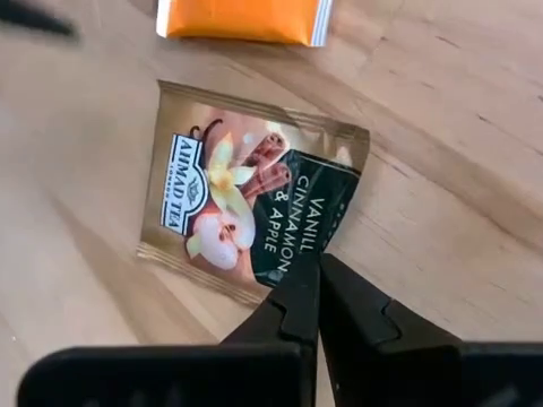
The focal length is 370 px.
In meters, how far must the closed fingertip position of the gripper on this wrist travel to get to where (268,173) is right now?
0.032

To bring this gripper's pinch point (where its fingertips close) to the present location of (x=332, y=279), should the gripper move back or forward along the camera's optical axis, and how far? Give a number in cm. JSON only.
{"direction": "back", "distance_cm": 2.3}

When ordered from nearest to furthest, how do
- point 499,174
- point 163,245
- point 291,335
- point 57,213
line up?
point 291,335 < point 499,174 < point 163,245 < point 57,213

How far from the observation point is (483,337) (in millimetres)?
88

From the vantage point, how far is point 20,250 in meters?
0.162

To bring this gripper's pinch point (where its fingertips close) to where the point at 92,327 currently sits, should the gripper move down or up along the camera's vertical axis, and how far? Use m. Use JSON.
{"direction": "down", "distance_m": 0.029}

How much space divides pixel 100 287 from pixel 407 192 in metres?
0.117

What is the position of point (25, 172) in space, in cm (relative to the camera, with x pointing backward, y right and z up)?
(-16.0, -10.4, 1.3)

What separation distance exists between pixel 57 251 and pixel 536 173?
166 mm

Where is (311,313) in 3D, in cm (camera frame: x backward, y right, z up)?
(-6.9, 0.8, -2.1)

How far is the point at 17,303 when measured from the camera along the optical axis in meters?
0.164

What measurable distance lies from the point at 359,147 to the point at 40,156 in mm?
132

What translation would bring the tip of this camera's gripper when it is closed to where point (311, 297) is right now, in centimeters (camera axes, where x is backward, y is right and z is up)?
(3.3, -0.6, 0.0)

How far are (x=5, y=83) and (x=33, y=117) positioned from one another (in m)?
0.025

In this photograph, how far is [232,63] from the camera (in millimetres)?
117

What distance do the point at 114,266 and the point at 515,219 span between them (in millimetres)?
130

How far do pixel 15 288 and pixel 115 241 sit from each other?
0.065 meters

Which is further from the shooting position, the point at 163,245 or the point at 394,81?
the point at 163,245

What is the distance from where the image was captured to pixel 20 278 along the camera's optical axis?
16.3 cm

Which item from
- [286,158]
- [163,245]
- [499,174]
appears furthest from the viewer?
[163,245]

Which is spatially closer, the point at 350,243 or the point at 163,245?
the point at 350,243

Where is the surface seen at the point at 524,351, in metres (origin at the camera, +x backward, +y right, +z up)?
(-0.035, 0.025, -0.014)

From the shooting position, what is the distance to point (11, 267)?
0.542 ft

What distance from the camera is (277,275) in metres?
0.111

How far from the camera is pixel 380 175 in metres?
0.098

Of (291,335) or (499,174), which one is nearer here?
(291,335)

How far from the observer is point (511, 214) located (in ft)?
0.276
